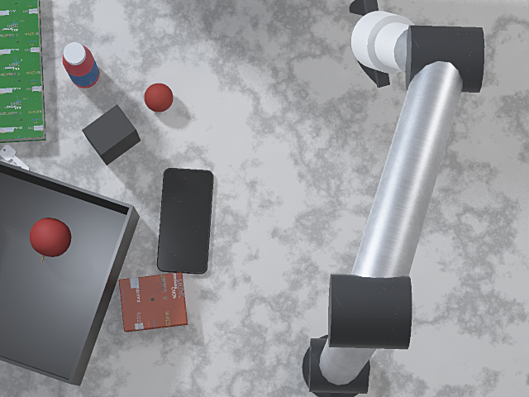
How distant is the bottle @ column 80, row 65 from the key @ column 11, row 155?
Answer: The key @ column 11, row 155 and the bottle @ column 80, row 65 are 0.2 metres apart.
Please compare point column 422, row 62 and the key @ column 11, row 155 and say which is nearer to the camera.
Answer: Comparing how far point column 422, row 62 and the key @ column 11, row 155 are from the camera, the nearer is point column 422, row 62.
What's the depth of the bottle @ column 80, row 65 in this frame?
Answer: The z-distance from the camera to the bottle @ column 80, row 65 is 2.2 metres.
